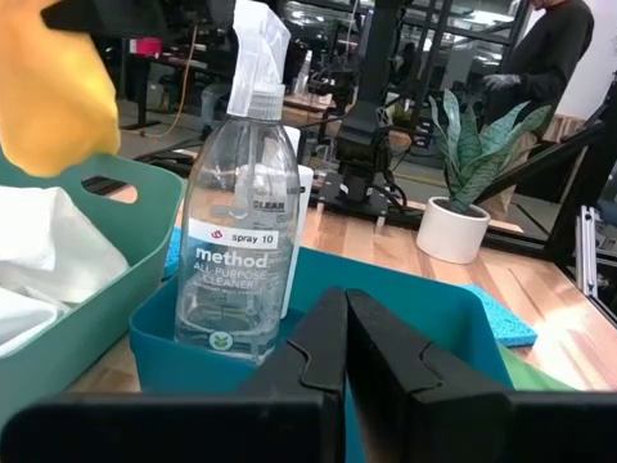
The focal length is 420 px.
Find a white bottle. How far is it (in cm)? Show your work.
Location: (243, 185)
Edge pixels: (192, 173), (299, 186)
Span in the image = √((299 - 192)² + (186 - 173)²) = 108 px
Real span ≈ 6.6 cm
Depth = focal length × real span / span in the image = 420 × 6.6 / 108 = 25.7 cm
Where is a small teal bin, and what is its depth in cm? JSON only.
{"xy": [440, 308], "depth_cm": 40.0}
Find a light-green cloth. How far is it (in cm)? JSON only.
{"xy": [531, 380], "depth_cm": 39.2}
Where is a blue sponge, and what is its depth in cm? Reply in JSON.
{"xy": [514, 333], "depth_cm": 44.6}
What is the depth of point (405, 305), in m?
0.407
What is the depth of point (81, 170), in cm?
39.3
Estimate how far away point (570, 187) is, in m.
0.689
